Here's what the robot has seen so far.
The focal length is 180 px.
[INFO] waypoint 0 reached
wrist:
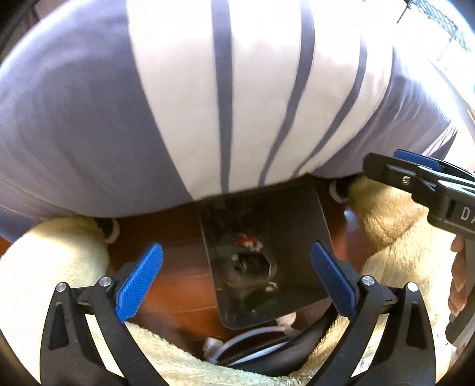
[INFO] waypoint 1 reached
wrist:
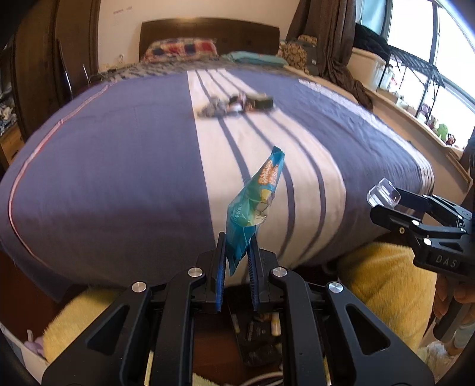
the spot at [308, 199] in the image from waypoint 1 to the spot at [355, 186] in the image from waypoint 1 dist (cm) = 10
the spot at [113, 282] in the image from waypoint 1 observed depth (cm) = 22
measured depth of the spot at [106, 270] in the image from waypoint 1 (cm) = 20
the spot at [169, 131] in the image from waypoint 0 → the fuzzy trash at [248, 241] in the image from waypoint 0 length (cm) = 37
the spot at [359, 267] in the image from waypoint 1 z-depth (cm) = 44
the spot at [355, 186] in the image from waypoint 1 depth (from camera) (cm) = 25
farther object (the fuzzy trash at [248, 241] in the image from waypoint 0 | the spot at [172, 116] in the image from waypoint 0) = fuzzy trash at [248, 241] in the image from waypoint 0
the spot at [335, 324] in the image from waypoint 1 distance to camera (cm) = 5
